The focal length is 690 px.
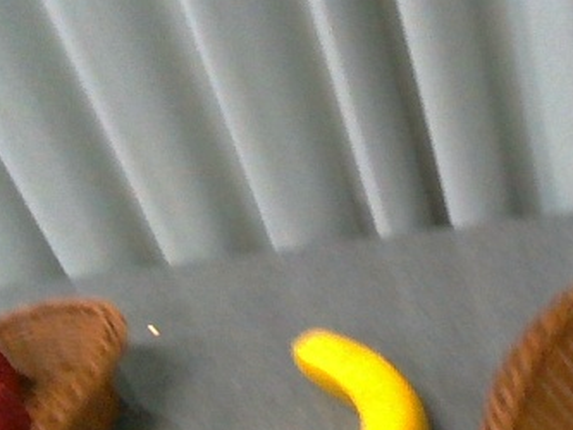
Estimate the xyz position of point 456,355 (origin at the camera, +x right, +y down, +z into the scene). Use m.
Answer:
(0.116, 0.095, 0.452)

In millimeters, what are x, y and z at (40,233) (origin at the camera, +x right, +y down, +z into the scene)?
(-291, 24, 858)

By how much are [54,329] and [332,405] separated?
27.0 cm

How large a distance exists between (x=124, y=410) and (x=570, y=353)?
348mm

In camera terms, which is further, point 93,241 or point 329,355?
point 93,241

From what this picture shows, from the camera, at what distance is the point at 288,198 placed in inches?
27.88

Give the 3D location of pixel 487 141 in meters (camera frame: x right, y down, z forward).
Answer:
(0.182, -0.066, 0.612)

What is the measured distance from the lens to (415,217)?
2.195ft

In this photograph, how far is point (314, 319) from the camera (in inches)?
22.39

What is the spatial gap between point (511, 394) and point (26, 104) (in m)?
0.615

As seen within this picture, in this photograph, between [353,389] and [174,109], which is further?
[174,109]

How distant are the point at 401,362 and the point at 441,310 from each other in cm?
6.6

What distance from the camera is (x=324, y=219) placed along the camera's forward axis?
71.9 centimetres

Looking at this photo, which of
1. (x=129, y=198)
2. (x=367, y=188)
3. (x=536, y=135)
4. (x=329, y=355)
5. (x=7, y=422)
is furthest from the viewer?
(x=129, y=198)

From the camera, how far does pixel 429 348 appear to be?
1.541 ft

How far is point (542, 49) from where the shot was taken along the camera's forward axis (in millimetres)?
556

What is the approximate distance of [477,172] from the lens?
2.038ft

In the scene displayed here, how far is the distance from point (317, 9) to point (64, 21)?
24.5cm

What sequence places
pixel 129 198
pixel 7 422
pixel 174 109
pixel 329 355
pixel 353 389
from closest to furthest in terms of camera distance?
pixel 353 389
pixel 329 355
pixel 7 422
pixel 174 109
pixel 129 198

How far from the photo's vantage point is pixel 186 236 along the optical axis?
2.558ft

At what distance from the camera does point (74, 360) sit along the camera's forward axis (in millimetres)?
569

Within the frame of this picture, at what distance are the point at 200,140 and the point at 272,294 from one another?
0.644ft

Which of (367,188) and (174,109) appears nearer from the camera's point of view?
(367,188)
